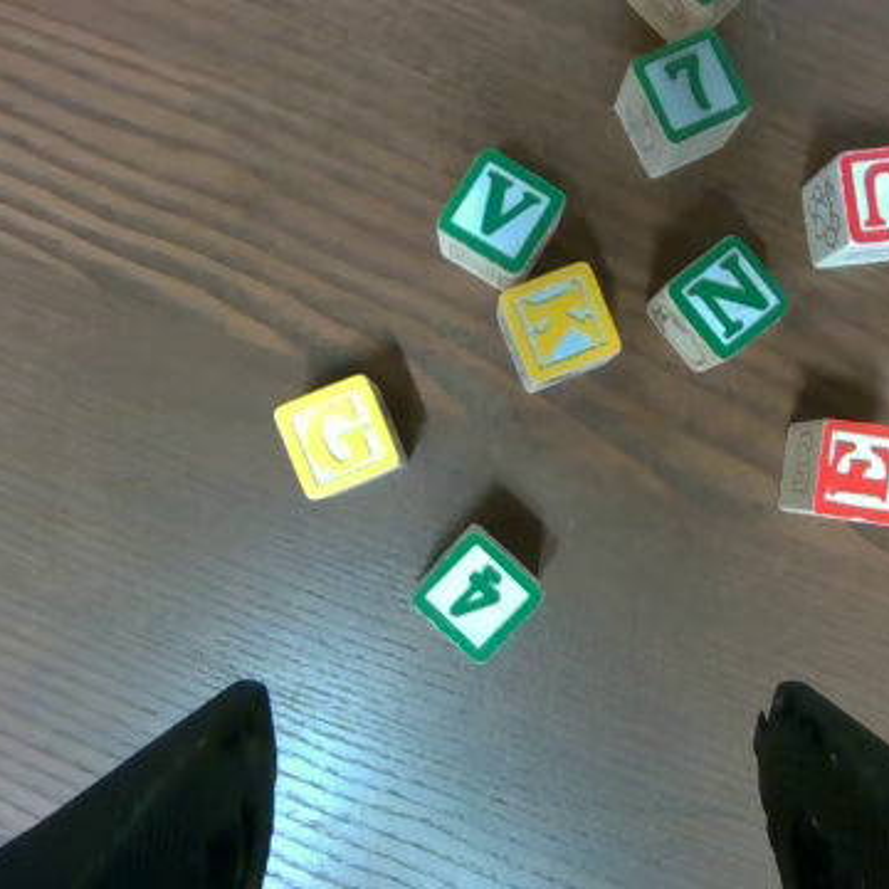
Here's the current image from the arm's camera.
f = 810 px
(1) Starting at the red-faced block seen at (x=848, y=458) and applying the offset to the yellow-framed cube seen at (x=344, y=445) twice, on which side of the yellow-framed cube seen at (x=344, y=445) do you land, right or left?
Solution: Left.
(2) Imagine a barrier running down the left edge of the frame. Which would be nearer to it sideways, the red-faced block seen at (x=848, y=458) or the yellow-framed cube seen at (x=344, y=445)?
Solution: The yellow-framed cube.
